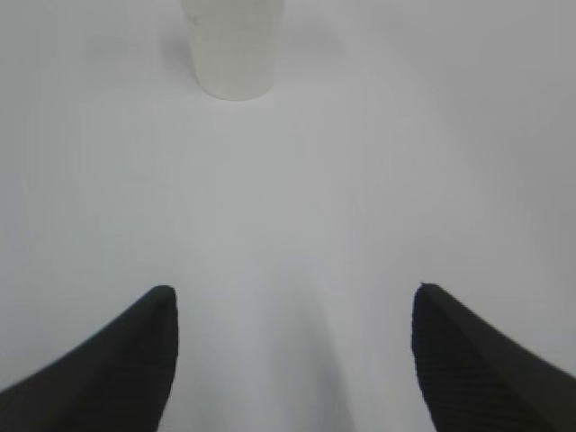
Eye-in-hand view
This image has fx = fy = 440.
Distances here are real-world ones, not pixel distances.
Prompt: need distance the spot at pixel [198, 319] to the spot at pixel [202, 148]
Round it.
Response: About 11 cm

Prompt: Next, the distance between the spot at pixel [539, 375] and the spot at pixel [120, 99]. Round it.
Response: About 27 cm

Prompt: Quick one: depth of the spot at pixel [539, 375]? Round it.
Response: About 8 cm

Prompt: the spot at pixel [482, 275] further than 40 cm from cam
Response: No

Prompt: Not the pixel distance, the real one: how far is the spot at pixel [482, 275] from the spot at pixel [526, 130]? Round it.
Response: About 12 cm

Prompt: Is it the spot at pixel [202, 148] or the spot at pixel [198, 319] that's closer to the camera?
Response: The spot at pixel [198, 319]

Prompt: does the camera sit more than 10 cm from the spot at pixel [526, 130]
Response: Yes

Prompt: Looking at this photo, what's the depth of the spot at pixel [404, 109]? Round it.
Response: About 29 cm

